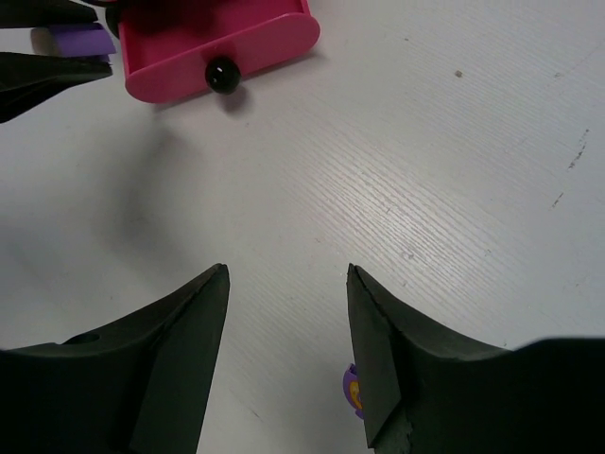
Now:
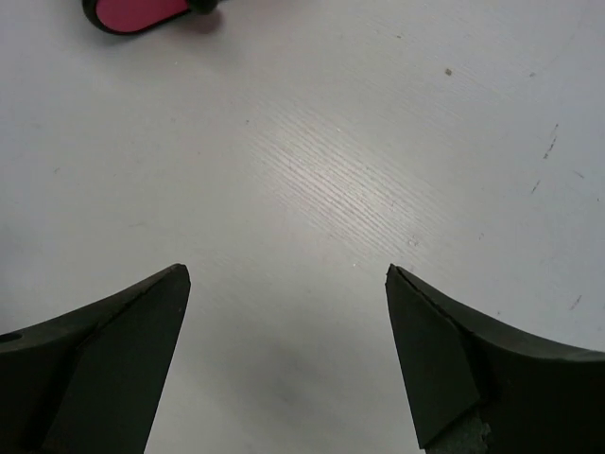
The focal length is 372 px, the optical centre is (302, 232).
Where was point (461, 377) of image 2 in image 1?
on the gripper
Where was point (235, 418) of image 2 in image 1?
[203, 426]
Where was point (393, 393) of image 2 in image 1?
hidden
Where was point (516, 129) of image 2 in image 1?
[535, 134]
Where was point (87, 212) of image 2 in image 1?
[96, 205]
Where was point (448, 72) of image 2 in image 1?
[458, 73]
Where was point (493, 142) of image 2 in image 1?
[507, 148]
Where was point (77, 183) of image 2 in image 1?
[92, 178]
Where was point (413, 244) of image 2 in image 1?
[407, 256]
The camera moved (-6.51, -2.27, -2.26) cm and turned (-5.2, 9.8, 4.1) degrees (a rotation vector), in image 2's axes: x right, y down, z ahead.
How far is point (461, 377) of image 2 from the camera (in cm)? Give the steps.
Match in image 1: it moves with the camera, so can't triangulate
Depth by eye ~ 8.2 cm
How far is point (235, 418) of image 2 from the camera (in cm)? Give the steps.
Match in image 1: (203, 426)
Lens distortion: small
Corrected for the turn = (203, 426) rotated by (5.2, -9.8, -4.1) degrees = (151, 403)
Shift in x = 151 - 235 = -84 px
Pixels from centre = 151 - 302 = -151 px
Depth = (focal length * move right - pixels from centre * move ahead) / shift = (372 * (-6.51) - (-151) * (-2.26)) / (-84) = (-2421.72 - 341.26) / (-84) = -2762.98 / (-84) = 32.9 cm
